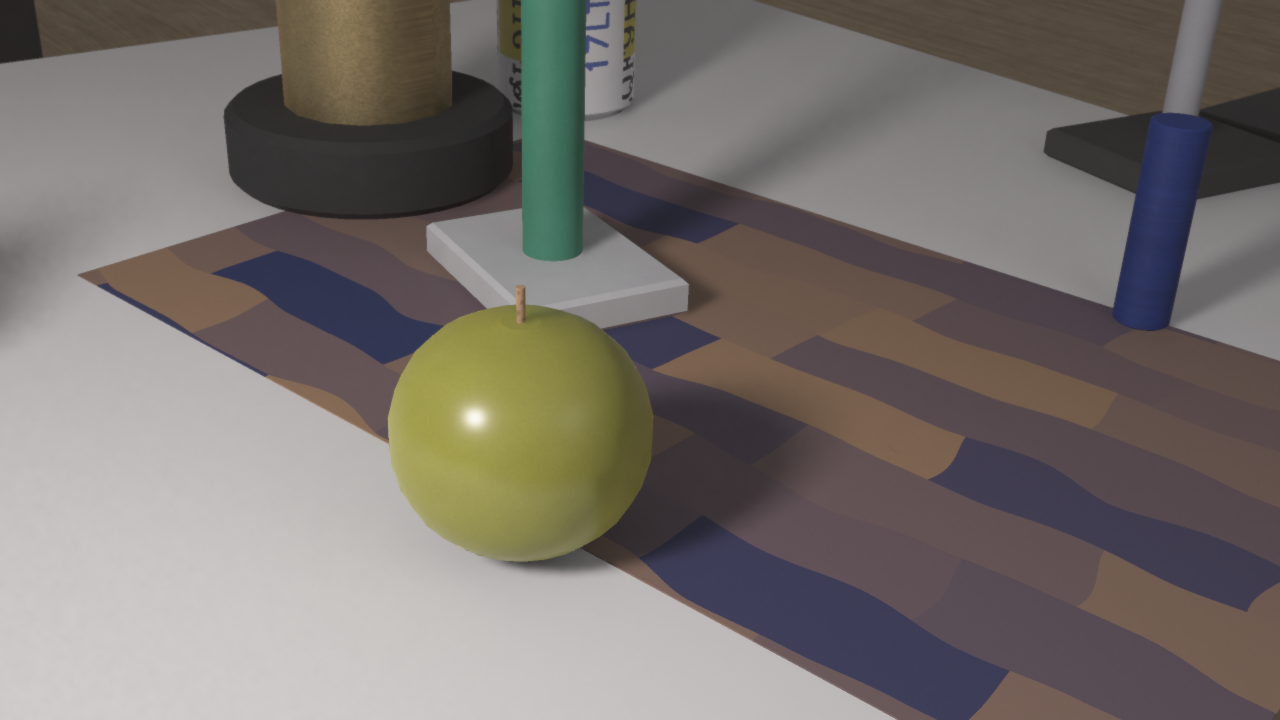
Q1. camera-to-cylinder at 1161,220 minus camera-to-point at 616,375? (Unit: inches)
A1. 5.9

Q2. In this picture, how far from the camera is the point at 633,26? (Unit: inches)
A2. 30.1

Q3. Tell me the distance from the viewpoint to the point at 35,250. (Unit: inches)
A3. 23.2

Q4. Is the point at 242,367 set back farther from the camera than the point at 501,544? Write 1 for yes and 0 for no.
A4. 1

